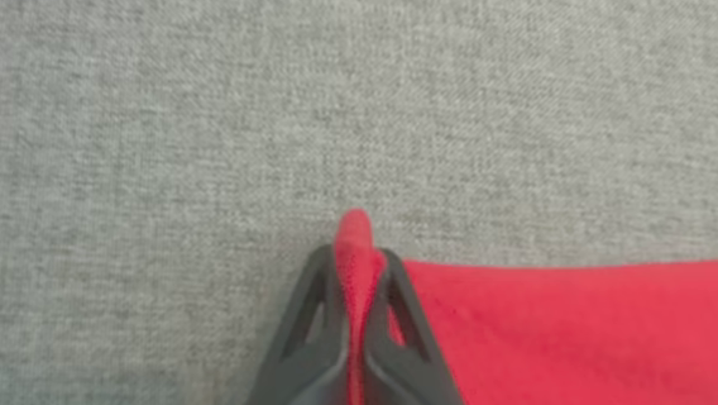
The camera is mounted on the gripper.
Okay, the spot at pixel 638,82 versus the spot at pixel 468,334: which one's closer to the camera?
A: the spot at pixel 638,82 B: the spot at pixel 468,334
-> B
Okay, the spot at pixel 379,10 versus the spot at pixel 53,181: which one's closer to the camera?
A: the spot at pixel 379,10 B: the spot at pixel 53,181
-> B
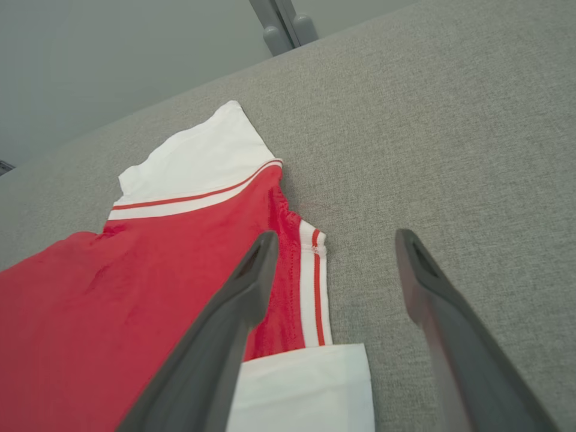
Okay, the spot at pixel 66,131 versus the spot at pixel 449,240: which one's closer to the camera?
A: the spot at pixel 449,240 B: the spot at pixel 66,131
-> A
Okay, the spot at pixel 18,141 versus the spot at pixel 363,69: which one's closer to the camera?
A: the spot at pixel 18,141 B: the spot at pixel 363,69
-> B
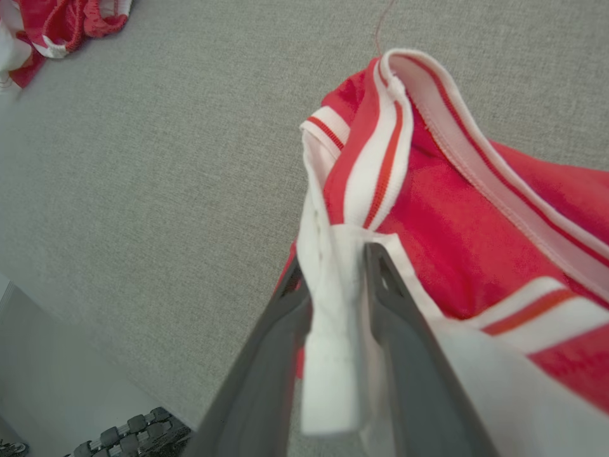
Okay, the spot at pixel 147,372 versus the spot at pixel 408,37: which one's closer to the camera?
A: the spot at pixel 408,37 B: the spot at pixel 147,372
-> A
Okay, the spot at pixel 84,122 versus the spot at pixel 184,79: which one's closer to the camera?
A: the spot at pixel 184,79 B: the spot at pixel 84,122
-> A
